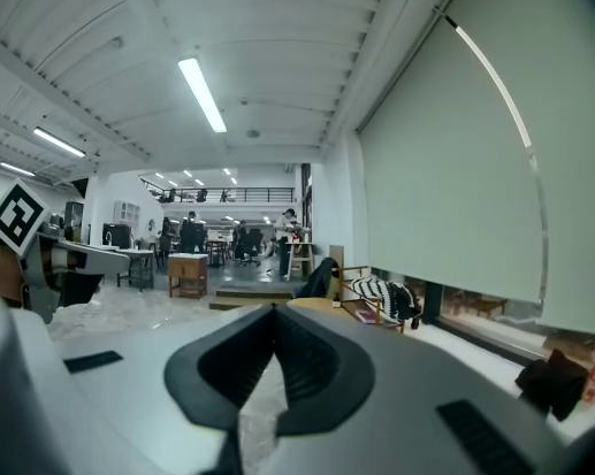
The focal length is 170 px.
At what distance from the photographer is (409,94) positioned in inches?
43.20

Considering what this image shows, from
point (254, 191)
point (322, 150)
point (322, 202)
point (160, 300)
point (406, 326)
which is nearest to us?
point (406, 326)

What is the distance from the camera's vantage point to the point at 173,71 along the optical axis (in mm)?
1114

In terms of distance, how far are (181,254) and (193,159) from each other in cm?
195.5

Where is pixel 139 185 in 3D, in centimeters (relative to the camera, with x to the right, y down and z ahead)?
(-456.4, -142.1, 368.3)

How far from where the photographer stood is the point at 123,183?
3226 mm

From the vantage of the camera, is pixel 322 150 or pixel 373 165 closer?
pixel 373 165

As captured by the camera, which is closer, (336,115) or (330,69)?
(330,69)

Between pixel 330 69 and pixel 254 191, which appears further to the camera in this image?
pixel 254 191

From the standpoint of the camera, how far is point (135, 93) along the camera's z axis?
47.17 inches

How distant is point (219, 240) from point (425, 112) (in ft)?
15.326

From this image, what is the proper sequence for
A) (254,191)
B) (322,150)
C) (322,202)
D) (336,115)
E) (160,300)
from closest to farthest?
(336,115) < (160,300) < (322,150) < (322,202) < (254,191)

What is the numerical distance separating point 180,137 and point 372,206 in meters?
3.353

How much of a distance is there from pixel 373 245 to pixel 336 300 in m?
0.838

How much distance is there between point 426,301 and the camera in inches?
47.88

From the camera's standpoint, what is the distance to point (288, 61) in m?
1.293

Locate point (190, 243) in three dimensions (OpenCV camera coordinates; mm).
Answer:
(-2479, 178, 3585)

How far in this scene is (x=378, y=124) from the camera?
65.73 inches

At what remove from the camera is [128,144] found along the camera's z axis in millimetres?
2140

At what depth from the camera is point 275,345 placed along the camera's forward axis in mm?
106

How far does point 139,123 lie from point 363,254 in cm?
391.4

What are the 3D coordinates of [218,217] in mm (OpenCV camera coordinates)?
(-2191, -517, 4441)

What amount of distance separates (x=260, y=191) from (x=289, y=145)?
182.8 centimetres
